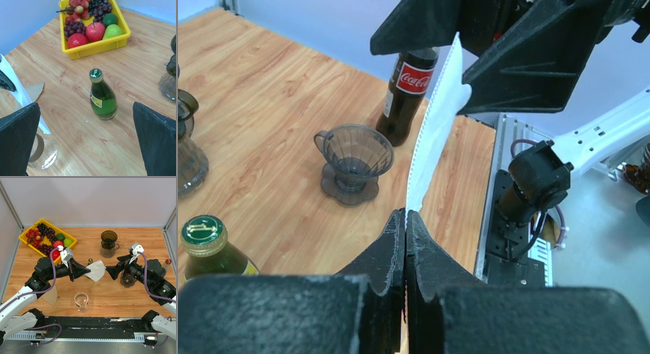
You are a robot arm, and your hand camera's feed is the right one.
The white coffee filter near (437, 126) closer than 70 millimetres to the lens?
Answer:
no
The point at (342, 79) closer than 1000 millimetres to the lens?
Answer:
yes
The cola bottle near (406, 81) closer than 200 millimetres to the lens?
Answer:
no
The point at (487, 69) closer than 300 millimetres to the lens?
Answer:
yes
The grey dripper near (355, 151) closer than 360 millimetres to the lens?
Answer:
no
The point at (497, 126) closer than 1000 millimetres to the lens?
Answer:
yes
